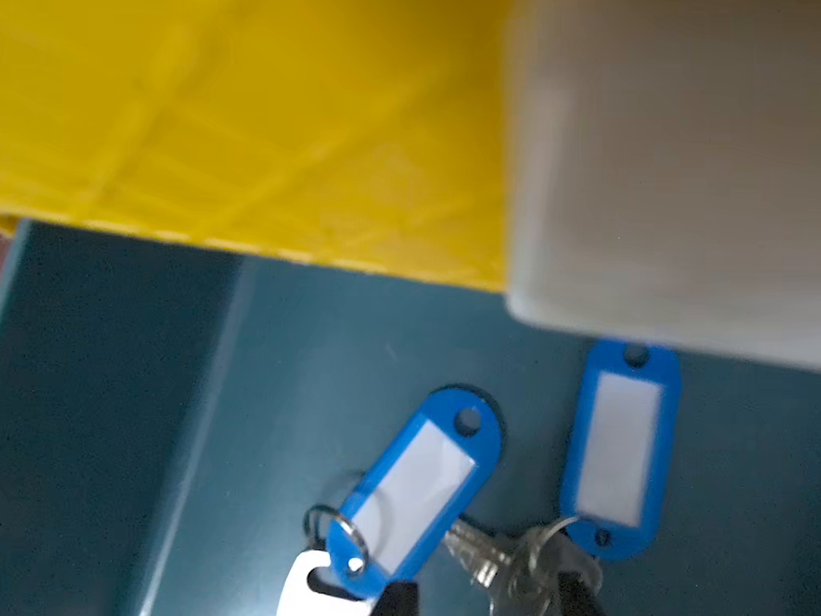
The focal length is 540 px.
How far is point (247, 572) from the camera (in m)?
0.13
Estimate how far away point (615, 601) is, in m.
0.12
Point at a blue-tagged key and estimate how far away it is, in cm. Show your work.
Pixel: (406, 502)
Endpoints: (376, 463), (453, 523)
Apparent size = sqrt((453 - 376)^2 + (523 - 463)^2) = 98 px
Actual size ≈ 2.2 cm
Depth = focal length * actual size / apparent size = 540 * 2.2 / 98 = 12.1 cm
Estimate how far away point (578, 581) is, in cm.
9.0
